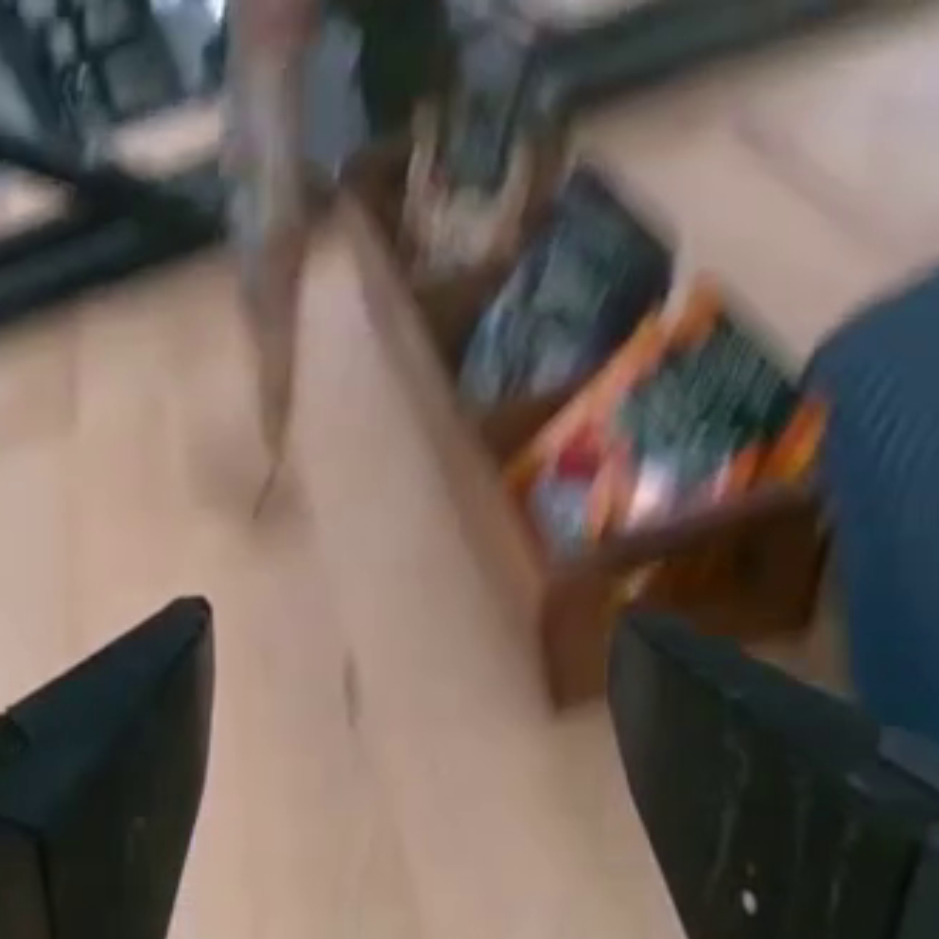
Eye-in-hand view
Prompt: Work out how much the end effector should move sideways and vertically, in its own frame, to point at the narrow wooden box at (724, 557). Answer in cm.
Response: You'd move 8.9 cm to the right and 3.8 cm down.

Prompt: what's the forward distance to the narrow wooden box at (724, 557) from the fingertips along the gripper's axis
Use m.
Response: 0.119 m forward.

